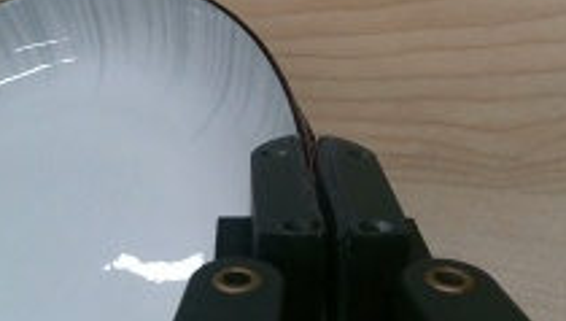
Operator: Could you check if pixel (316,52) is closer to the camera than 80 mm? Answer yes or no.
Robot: no
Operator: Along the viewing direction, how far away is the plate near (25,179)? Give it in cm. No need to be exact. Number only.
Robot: 19
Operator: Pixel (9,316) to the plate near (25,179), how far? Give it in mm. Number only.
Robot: 44
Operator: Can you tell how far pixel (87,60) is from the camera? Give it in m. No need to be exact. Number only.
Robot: 0.19
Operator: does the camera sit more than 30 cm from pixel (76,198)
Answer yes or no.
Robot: no
